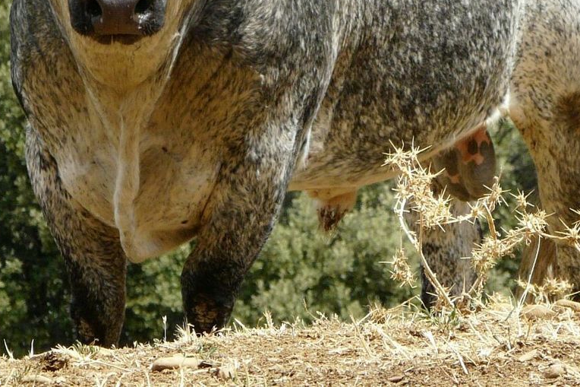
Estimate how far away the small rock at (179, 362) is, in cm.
1047.7
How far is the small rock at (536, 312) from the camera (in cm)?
1208.6
